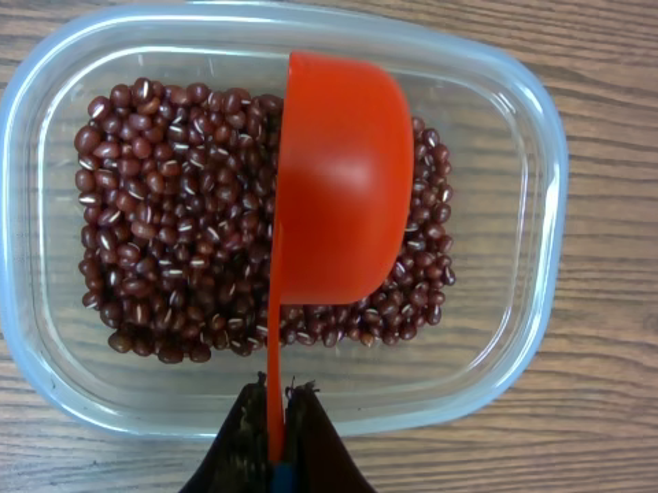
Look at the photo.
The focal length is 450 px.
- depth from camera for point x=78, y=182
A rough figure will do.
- 13cm
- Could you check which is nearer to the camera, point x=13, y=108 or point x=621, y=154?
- point x=13, y=108
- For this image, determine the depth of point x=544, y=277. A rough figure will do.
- 14cm
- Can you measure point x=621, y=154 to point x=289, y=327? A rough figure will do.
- 19cm
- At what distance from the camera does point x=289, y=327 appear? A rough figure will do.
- 17cm
